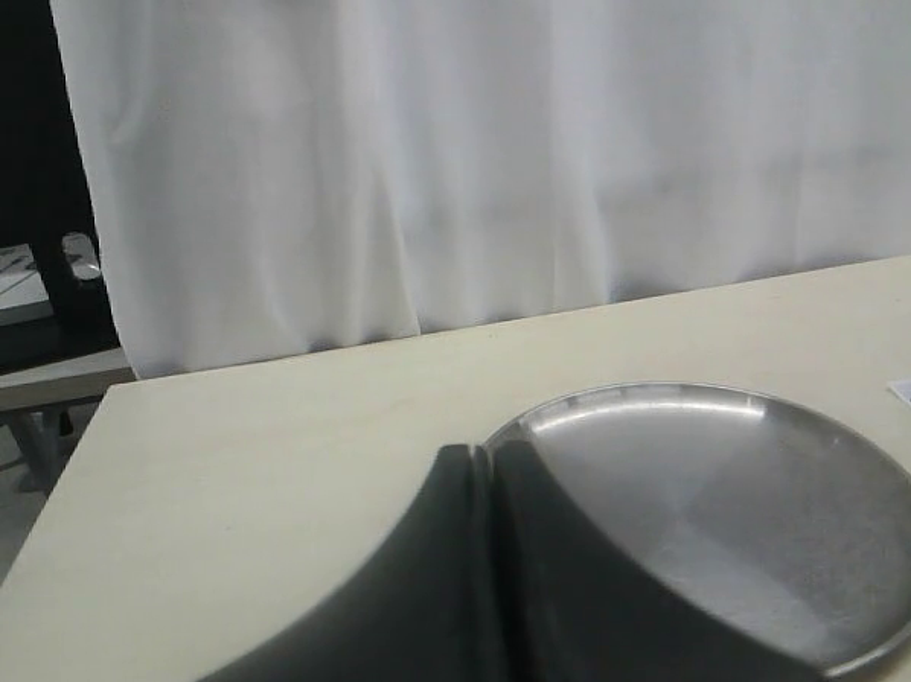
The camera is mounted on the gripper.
the round metal plate located at <747, 498> side-to-side offset ... right: 5.9 inches
the round metal plate located at <747, 498> distance along gripper axis ... 10.7 inches
